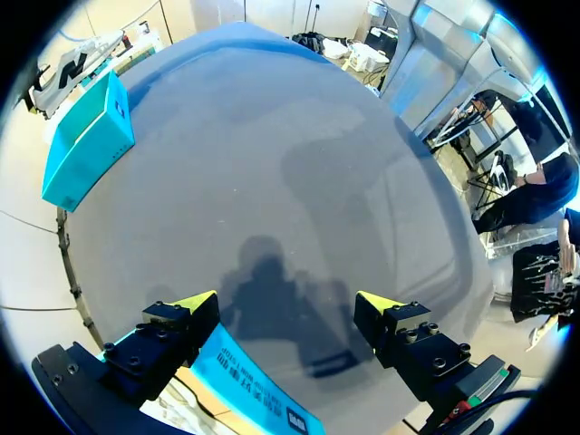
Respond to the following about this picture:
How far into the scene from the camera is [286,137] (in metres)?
0.366

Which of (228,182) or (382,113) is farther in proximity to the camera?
(382,113)

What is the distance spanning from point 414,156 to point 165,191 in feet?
1.898

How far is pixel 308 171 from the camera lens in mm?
350

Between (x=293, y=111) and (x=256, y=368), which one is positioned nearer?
(x=256, y=368)

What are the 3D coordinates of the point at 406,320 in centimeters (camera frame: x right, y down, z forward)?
(4.9, 4.1, 6.0)

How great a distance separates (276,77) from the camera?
41.8cm

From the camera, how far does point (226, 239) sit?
0.308 m

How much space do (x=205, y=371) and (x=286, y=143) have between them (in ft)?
1.291

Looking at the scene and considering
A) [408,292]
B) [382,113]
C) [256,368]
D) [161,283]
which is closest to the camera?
[256,368]

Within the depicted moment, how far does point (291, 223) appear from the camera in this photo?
32.4cm

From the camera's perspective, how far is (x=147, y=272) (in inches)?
10.97

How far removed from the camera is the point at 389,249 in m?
0.328

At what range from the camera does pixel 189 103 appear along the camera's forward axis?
0.377 metres

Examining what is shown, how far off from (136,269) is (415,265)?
0.558 meters

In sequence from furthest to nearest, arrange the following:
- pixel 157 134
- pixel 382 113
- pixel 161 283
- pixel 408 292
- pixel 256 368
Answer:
pixel 382 113 > pixel 157 134 > pixel 408 292 > pixel 161 283 > pixel 256 368

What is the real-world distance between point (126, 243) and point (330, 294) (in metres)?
0.408

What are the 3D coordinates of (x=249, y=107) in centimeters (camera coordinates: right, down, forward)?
(-8.9, -26.5, 38.1)

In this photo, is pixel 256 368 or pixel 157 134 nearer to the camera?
pixel 256 368

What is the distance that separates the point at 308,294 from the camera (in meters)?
0.298

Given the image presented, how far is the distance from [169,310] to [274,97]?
1.555ft

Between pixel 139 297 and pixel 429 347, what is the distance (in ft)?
1.364

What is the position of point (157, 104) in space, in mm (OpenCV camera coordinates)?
(-374, -334, 373)
